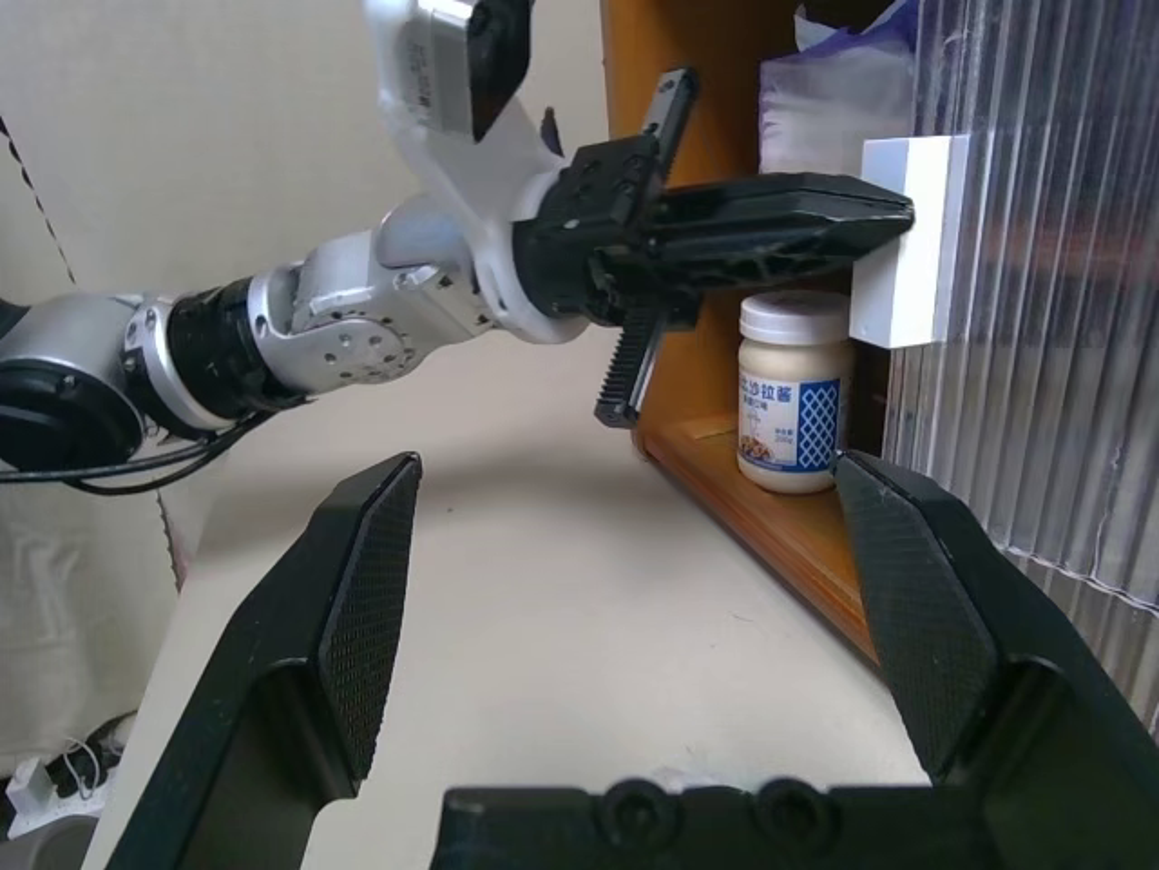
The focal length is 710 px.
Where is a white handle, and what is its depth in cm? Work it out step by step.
Position in the image: (906, 238)
Edge pixels: (900, 346), (917, 136)
Apparent size = sqrt((917 - 900)^2 + (346 - 136)^2) = 211 px
Actual size: about 5.4 cm
Distance from the camera = focal length * actual size / apparent size = 710 * 5.4 / 211 = 18.2 cm
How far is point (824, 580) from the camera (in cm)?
27.5
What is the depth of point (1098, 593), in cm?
16.9
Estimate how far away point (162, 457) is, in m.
0.328
